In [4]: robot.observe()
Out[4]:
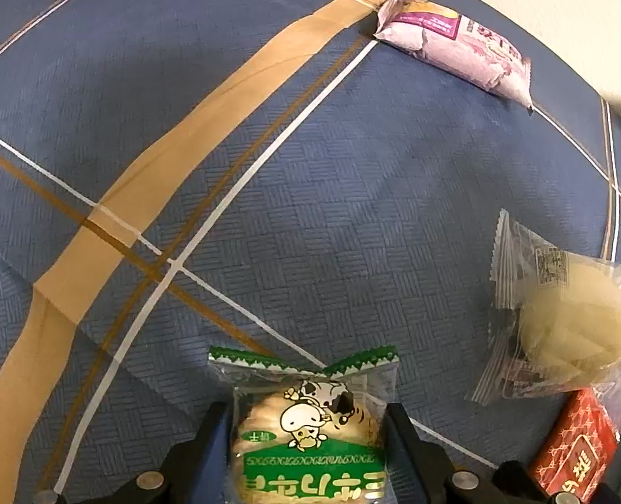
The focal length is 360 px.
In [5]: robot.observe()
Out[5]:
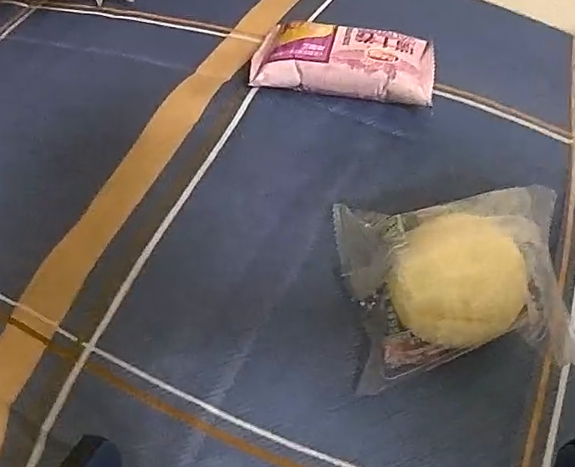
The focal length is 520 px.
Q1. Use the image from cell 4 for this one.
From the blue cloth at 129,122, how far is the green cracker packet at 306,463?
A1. About 16.3 cm.

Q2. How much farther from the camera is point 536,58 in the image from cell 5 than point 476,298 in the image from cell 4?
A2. 19.2 cm.

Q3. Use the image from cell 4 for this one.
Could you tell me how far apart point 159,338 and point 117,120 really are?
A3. About 10.9 cm.

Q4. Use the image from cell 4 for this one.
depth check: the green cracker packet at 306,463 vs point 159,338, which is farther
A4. Point 159,338.

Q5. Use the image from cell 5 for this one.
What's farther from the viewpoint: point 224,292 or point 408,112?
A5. Point 408,112.

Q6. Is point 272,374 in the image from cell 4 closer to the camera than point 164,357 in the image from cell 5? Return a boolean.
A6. True

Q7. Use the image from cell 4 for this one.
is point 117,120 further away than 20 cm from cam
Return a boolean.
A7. False

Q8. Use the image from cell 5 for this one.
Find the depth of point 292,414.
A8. About 19.6 cm.

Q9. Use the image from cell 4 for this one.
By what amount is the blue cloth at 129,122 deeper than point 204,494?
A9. About 8.0 cm.

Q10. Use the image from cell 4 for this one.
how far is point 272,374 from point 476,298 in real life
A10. About 9.6 cm.

